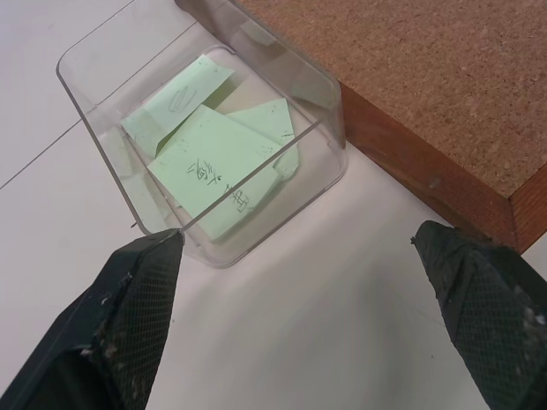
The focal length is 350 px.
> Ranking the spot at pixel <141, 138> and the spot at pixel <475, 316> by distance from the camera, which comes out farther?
The spot at pixel <141, 138> sits farther back.
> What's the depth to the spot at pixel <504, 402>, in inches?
Somewhere near 2.6 inches.
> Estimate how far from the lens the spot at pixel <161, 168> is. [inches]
About 8.3 inches.
